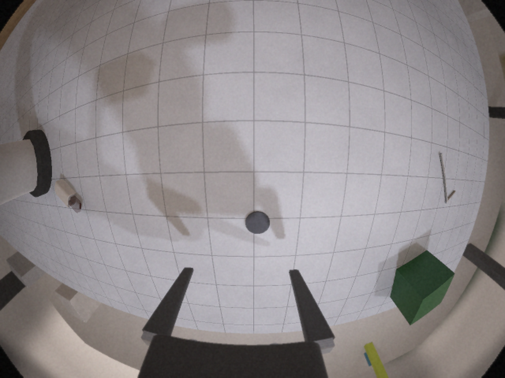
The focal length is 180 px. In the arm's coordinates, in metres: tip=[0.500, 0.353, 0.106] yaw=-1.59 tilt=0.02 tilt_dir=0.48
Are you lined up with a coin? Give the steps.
Coin: pixel (257, 222)
Going straight down, the gripper lands at: (242, 251)
Offset right in the image ≈ 0.012 m
Offset up in the image ≈ 0.029 m
Image right, in the arm's axes = (cos(yaw), sin(yaw)) = (cos(-1.59), sin(-1.59)) = (-0.019, -1.000)
Image up, in the arm's axes = (-sin(yaw), cos(yaw)) = (1.000, -0.019)
Move = offset right × image right + offset up × image up = 0.012 × (-0.019, -1.000) + 0.029 × (1.000, -0.019) = (0.029, -0.013) m
Goal = tip + move = (0.500, 0.353) + (0.029, -0.013) = (0.529, 0.340) m
Length of the move = √(0.029² + (-0.013)²) = 0.032 m
Lined up (within 0.02 m)? 0.032 ≥ 0.02, so no
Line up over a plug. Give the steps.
Plug: pixel (67, 195)
Going straight down, the gripper lands at: (242, 251)
Offset right in the image ≈ -0.186 m
Offset up in the image ≈ 0.050 m
Image right, in the arm's axes = (cos(yaw), sin(yaw)) = (cos(-1.59), sin(-1.59)) = (-0.019, -1.000)
Image up, in the arm's axes = (-sin(yaw), cos(yaw)) = (1.000, -0.019)
Move = offset right × image right + offset up × image up = -0.186 × (-0.019, -1.000) + 0.050 × (1.000, -0.019) = (0.054, 0.185) m
Goal = tip + move = (0.500, 0.353) + (0.054, 0.185) = (0.554, 0.538) m
Length of the move = √(0.054² + 0.185²) = 0.193 m
Lined up before the move (within 0.02 m)? 0.193 ≥ 0.02, so no
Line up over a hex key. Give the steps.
Hex key: pixel (444, 180)
Going straight down, the gripper lands at: (242, 251)
Offset right in the image ≈ 0.227 m
Offset up in the image ≈ 0.067 m
Image right, in the arm's axes = (cos(yaw), sin(yaw)) = (cos(-1.59), sin(-1.59)) = (-0.019, -1.000)
Image up, in the arm's axes = (-sin(yaw), cos(yaw)) = (1.000, -0.019)
Move = offset right × image right + offset up × image up = 0.227 × (-0.019, -1.000) + 0.067 × (1.000, -0.019) = (0.063, -0.228) m
Goal = tip + move = (0.500, 0.353) + (0.063, -0.228) = (0.563, 0.125) m
Length of the move = √(0.063² + (-0.228)²) = 0.237 m
Lined up before the move (within 0.02 m)? 0.237 ≥ 0.02, so no
